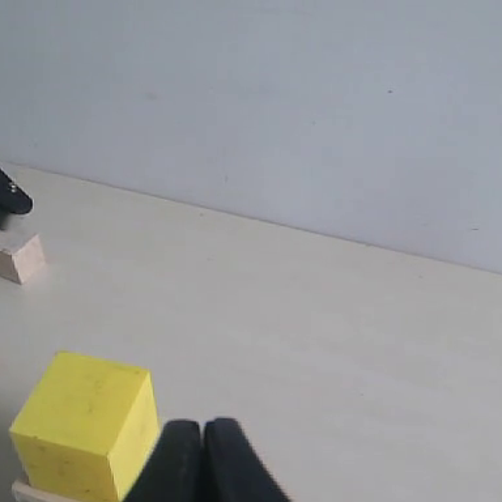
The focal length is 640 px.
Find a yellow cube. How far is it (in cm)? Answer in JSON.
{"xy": [84, 434], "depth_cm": 34.1}
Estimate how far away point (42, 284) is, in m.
0.65
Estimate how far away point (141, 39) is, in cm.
61.9
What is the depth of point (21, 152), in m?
0.81
